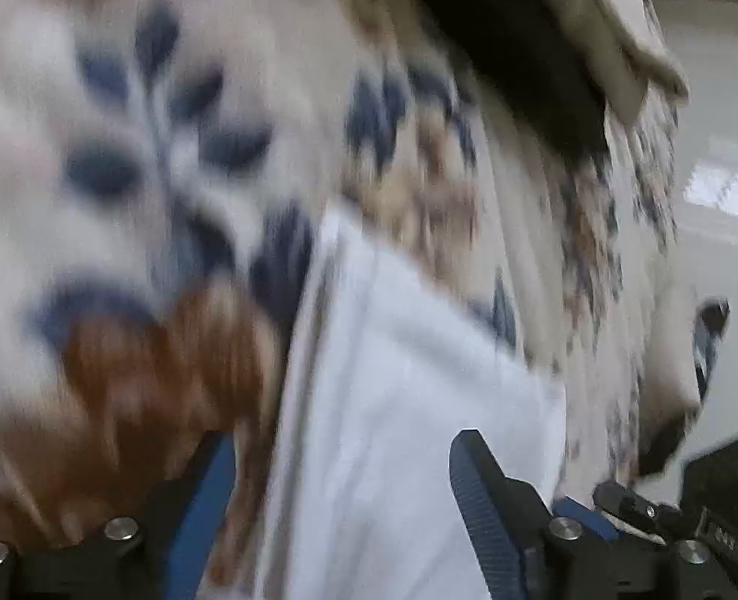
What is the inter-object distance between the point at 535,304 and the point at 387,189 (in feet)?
0.531

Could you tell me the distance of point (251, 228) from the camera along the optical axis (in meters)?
0.136

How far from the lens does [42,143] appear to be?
0.085 m

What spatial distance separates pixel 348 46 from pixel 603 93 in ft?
0.727

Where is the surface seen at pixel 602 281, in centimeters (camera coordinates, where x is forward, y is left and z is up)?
(40.6, -22.8, 2.0)

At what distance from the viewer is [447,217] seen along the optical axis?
0.710ft

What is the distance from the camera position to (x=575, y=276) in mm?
352

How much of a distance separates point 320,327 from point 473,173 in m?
0.131

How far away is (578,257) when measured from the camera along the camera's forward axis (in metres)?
0.357

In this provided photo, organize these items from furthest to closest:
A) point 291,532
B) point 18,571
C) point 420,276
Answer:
point 420,276, point 291,532, point 18,571

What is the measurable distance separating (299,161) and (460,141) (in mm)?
109

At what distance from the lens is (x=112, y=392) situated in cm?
10.4

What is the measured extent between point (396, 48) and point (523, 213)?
0.459 ft

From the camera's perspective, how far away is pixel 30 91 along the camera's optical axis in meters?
0.081

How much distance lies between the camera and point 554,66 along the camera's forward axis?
0.791ft

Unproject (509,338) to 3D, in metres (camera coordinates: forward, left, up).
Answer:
(0.269, -0.085, -0.023)

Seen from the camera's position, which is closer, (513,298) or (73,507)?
(73,507)

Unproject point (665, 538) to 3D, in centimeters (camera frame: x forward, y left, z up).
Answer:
(26.2, -23.3, -17.9)

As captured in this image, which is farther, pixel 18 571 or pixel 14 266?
pixel 14 266

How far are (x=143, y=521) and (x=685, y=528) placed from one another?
365 mm

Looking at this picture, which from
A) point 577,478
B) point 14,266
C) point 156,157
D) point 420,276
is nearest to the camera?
point 14,266

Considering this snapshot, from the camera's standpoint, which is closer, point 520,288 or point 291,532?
point 291,532

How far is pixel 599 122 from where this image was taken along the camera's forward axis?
0.300 metres
